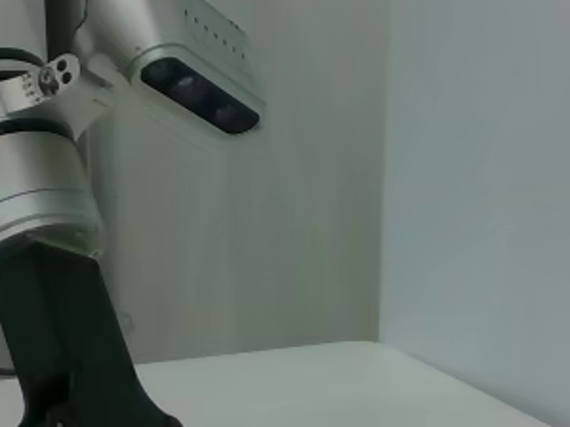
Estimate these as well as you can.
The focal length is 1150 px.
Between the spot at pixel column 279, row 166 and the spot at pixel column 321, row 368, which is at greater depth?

The spot at pixel column 279, row 166 is the farther one.

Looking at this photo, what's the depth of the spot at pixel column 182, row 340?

Its depth is about 182.1 centimetres.

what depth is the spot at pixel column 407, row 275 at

The camera is 92.1 centimetres from the spot at pixel column 407, row 275.

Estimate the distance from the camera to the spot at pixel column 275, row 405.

Around 79.8 centimetres.

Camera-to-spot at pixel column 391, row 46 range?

It's roughly 92.0 centimetres from the lens.

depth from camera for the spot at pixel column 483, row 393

It's 84.1 centimetres away.

